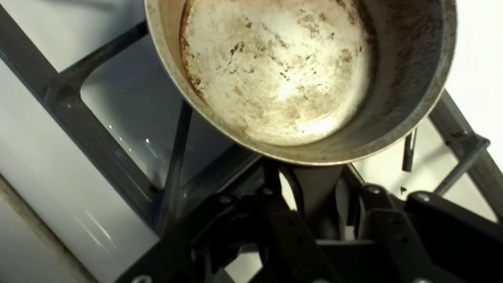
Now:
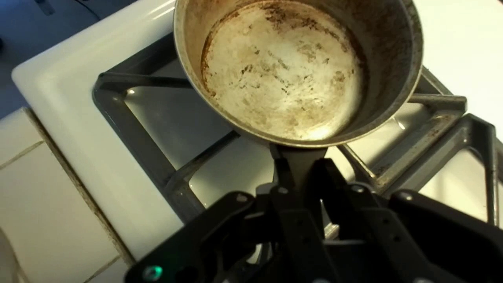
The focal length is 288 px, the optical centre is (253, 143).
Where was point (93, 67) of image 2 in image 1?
out of view
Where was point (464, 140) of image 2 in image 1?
hidden
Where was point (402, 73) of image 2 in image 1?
moved
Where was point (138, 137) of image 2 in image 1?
[6, 36]
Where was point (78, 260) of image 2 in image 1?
out of view
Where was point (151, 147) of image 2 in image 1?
[26, 50]
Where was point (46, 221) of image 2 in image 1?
out of view
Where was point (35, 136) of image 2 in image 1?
out of view
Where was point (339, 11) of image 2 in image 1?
out of view
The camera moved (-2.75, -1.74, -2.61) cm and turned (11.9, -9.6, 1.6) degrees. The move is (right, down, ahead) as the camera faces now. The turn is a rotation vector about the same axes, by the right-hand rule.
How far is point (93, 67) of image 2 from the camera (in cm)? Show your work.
In image 1: out of view, so can't triangulate
Estimated depth ≈ 25.4 cm
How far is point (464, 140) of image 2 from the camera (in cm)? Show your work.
In image 1: hidden, so can't triangulate
Estimated depth ≈ 25.5 cm
